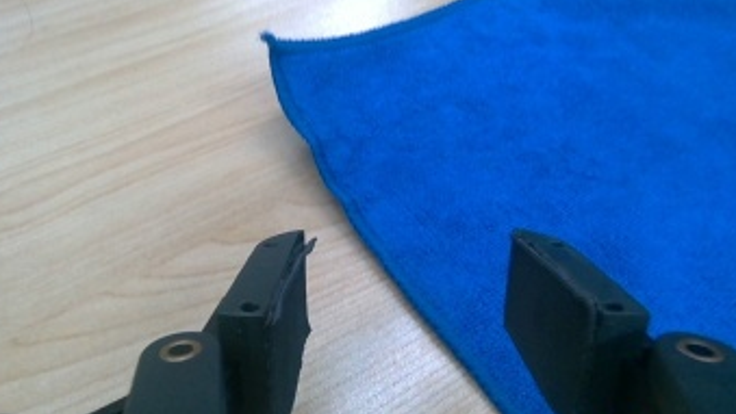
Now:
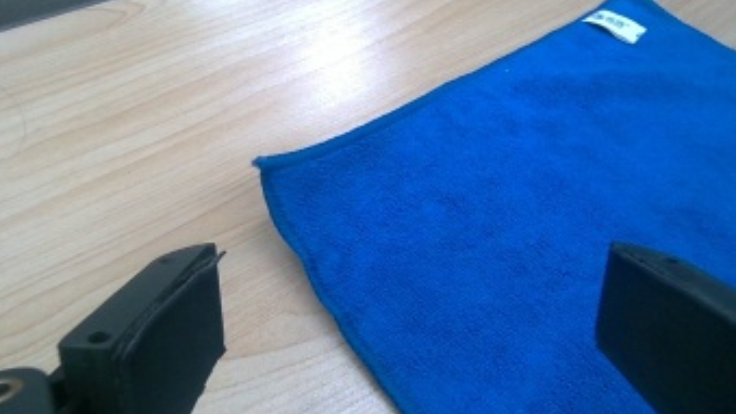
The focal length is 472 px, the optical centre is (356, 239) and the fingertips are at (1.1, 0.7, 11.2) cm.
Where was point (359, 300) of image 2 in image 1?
[369, 191]
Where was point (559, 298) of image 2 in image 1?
[582, 199]
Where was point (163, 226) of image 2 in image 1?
[169, 119]
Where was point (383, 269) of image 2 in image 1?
[395, 165]
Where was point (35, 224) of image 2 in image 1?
[39, 113]
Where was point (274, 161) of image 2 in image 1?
[285, 46]
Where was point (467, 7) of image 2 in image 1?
out of view
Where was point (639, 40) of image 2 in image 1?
out of view
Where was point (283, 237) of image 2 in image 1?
[291, 122]
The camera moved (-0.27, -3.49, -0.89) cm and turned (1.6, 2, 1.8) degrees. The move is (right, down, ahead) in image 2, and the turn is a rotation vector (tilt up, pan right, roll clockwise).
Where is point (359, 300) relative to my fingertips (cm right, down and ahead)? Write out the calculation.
In image 1: (369, 191)
Lens distortion: small
Without the rotation = (369, 191) rotated by (-1.6, -2, -1.8) degrees = (351, 204)
Parallax in y = 204 - 300 = -96 px
Pixels from centre = 204 - 239 = -35 px
Depth = (focal length × move down - pixels from centre × move ahead) / parallax = (472 × (-3.49) - (-35) × (-0.89)) / (-96) = (-1647.28 - 31.15) / (-96) = -1678.43 / (-96) = 17.5 cm
Right of the camera = (x - centre x) × depth / focal length = (359 - 356) × 17.5 / 472 = 0.1 cm
Down from the camera = (y - centre y) × depth / focal length = (300 - 239) × 17.5 / 472 = 2.3 cm
From the fingertips = (right, down, depth) - fingertips = (0.1, 2.3, 17.5) - (1.1, 0.7, 11.2) = (-1.0, 1.6, 6.3) cm
If I closed now, would that point be between the fingertips? no
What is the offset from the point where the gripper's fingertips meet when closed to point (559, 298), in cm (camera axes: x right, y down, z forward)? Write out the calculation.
In image 1: (582, 199)
Lens distortion: small
Without the rotation = (582, 199) rotated by (-1.6, -2, -1.8) degrees = (560, 206)
Parallax in y = 206 - 298 = -92 px
Pixels from centre = 206 - 239 = -33 px
Depth = (focal length × move down - pixels from centre × move ahead) / parallax = (472 × (-3.49) - (-33) × (-0.89)) / (-92) = (-1647.28 - 29.37) / (-92) = -1676.65 / (-92) = 18.2 cm
Right of the camera = (x - centre x) × depth / focal length = (559 - 356) × 18.2 / 472 = 7.8 cm
Down from the camera = (y - centre y) × depth / focal length = (298 - 239) × 18.2 / 472 = 2.3 cm
From the fingertips = (right, down, depth) - fingertips = (7.8, 2.3, 18.2) - (1.1, 0.7, 11.2) = (6.7, 1.6, 7.0) cm
If I closed now, would that point be between the fingertips? no
